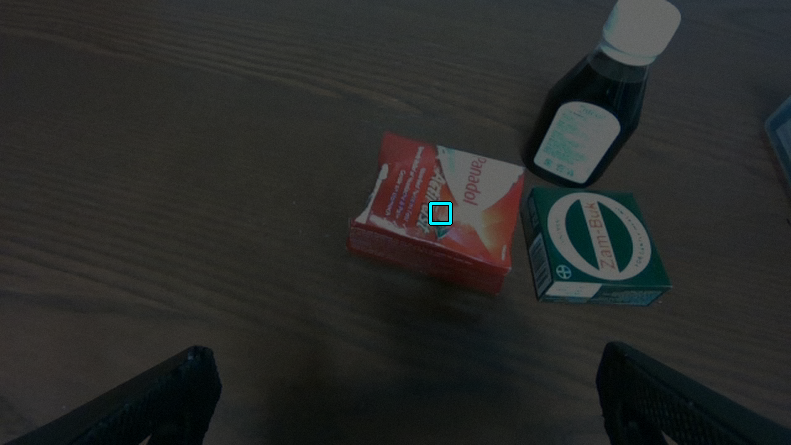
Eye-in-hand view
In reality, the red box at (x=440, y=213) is 7.7 cm wide.
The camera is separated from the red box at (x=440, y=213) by 20.9 cm.
